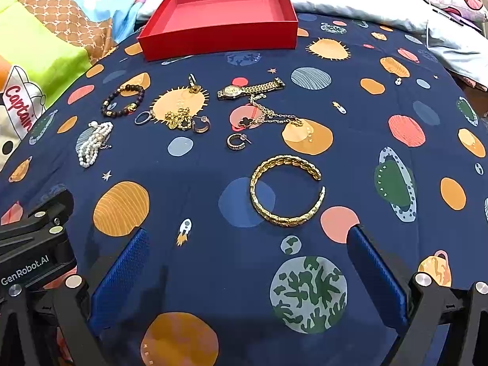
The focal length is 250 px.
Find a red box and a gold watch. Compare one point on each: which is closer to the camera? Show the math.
Red box: at (237, 14), depth ≈ 41.8 cm
Gold watch: at (232, 91), depth ≈ 26.8 cm
Depths: 26.8 < 41.8
Closer: gold watch
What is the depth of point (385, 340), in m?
0.108
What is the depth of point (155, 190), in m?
0.194
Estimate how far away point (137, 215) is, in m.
0.179
